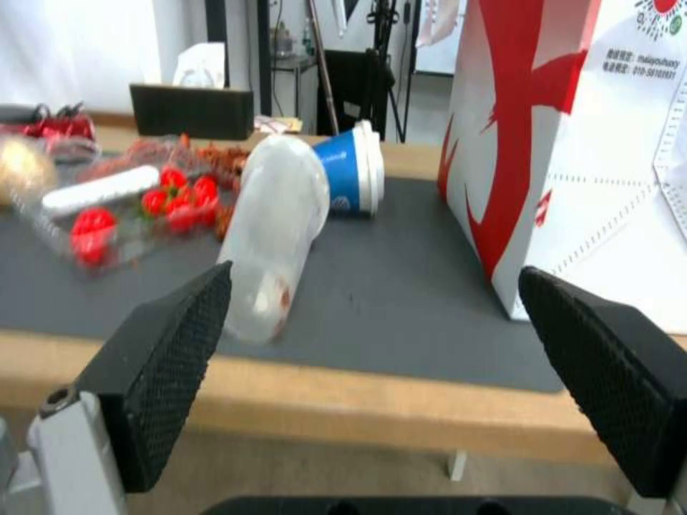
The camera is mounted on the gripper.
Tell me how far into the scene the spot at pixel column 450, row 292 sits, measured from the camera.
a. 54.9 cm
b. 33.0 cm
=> b. 33.0 cm
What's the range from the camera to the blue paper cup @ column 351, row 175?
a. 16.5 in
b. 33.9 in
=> a. 16.5 in
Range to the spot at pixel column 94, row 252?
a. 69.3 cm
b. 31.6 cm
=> b. 31.6 cm
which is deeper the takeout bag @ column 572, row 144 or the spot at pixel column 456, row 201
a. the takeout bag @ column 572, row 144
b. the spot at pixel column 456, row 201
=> b. the spot at pixel column 456, row 201
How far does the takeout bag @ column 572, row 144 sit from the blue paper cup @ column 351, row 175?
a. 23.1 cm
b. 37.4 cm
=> a. 23.1 cm
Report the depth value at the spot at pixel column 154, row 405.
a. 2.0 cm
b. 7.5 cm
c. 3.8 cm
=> b. 7.5 cm
